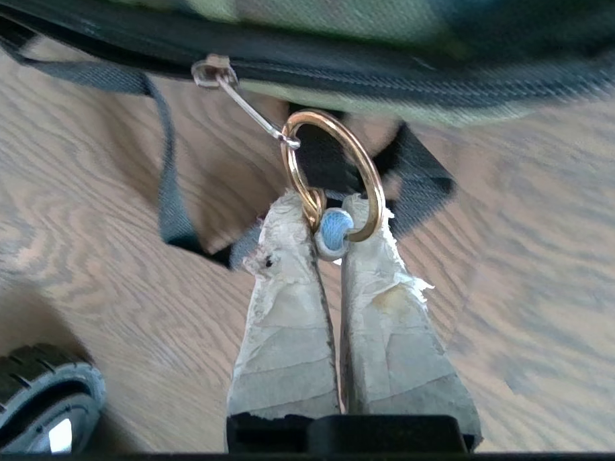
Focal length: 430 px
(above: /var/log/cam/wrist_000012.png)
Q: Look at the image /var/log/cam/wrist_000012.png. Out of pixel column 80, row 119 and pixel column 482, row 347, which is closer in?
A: pixel column 482, row 347
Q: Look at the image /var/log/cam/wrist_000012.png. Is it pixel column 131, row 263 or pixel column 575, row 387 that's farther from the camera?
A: pixel column 131, row 263
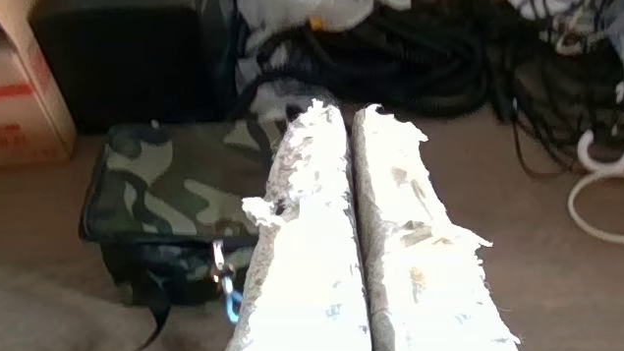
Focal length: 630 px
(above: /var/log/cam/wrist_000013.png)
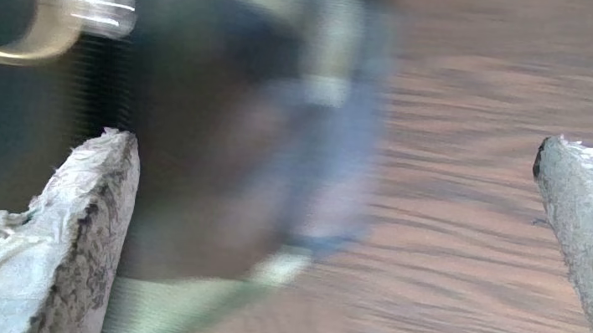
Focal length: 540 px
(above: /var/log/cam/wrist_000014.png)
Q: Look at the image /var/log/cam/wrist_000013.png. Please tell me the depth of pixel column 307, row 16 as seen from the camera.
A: about 1.095 m
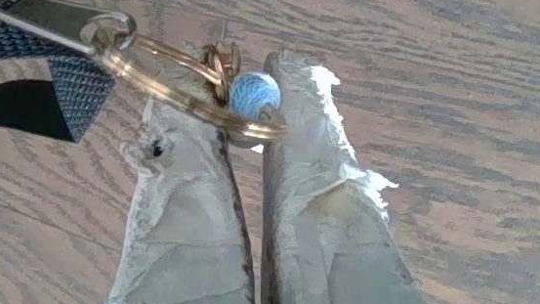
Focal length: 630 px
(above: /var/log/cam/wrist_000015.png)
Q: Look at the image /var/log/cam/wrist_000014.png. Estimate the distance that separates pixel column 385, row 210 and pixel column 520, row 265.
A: about 0.066 m
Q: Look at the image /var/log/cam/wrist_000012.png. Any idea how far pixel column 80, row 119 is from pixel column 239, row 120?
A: about 0.160 m
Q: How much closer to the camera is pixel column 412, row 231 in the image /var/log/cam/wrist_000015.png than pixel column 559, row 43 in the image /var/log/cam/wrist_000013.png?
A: 0.772 m
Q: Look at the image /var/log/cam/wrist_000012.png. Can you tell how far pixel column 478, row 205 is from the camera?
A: about 0.248 m
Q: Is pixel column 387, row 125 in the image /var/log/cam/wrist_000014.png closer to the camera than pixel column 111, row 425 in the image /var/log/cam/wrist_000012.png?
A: yes
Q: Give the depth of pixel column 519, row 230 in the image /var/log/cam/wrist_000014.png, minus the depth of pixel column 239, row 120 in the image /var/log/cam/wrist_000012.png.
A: -0.060 m
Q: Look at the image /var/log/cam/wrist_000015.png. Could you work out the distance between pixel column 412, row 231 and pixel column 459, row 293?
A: about 0.032 m
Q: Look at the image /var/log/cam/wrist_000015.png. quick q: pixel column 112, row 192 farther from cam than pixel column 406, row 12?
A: yes
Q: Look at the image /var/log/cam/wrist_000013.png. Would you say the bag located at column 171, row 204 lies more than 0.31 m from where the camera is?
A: yes
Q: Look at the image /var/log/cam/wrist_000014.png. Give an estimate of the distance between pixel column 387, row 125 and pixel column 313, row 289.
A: about 0.099 m
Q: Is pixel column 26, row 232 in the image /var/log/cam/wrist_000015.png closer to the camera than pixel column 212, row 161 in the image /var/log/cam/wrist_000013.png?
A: yes
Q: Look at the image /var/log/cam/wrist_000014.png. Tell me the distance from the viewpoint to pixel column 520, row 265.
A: about 0.237 m
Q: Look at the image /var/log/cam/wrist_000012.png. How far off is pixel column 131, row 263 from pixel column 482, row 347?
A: about 0.291 m
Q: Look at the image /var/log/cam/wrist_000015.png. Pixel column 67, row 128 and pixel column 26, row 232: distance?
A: about 0.076 m
